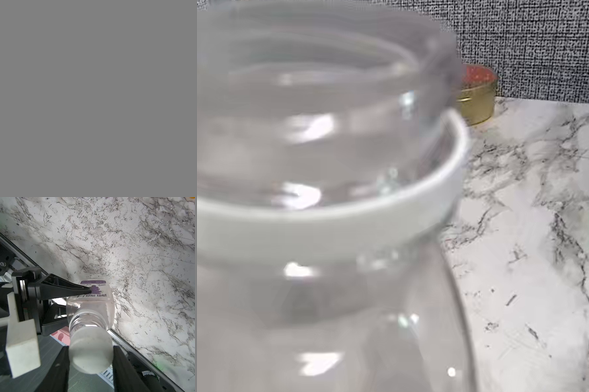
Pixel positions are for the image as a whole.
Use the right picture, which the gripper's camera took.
how far is it the surface at (524, 158) to the surface at (520, 52)
(in centimetres) Answer in JSON. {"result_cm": 22.6}
Does the surface at (524, 158) lie farther from the camera than the surface at (522, 50)? Answer in JSON. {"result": false}
is the surface at (478, 370) nearer to camera compared to the surface at (551, 168)
Answer in JSON. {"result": true}
Compare the depth of the surface at (520, 52) and the surface at (588, 391); which is closer to the camera? Answer in JSON. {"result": "surface at (588, 391)"}
Checking: how far is the surface at (522, 50) from the surface at (551, 168), in centimetres? Answer in JSON. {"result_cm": 24.2}
depth from camera for the surface at (489, 235)
(in centimetres) Answer in JSON. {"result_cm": 36.9}
The surface at (478, 370) and the surface at (588, 391): distance, in centimetres? Answer in JSON. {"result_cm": 5.4}
